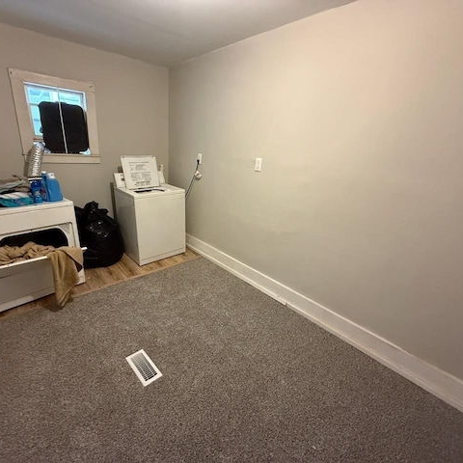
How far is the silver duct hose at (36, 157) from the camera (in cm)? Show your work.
Endpoints: (37, 141), (31, 177)
Real span ≈ 33.1 cm
Span in pixels = sqrt((37 - 31)^2 + (177 - 141)^2) = 36 px
Focal length ≈ 240 px
Depth = focal length * real span / span in pixels = 240 * 33.1 / 36 = 220.7 cm
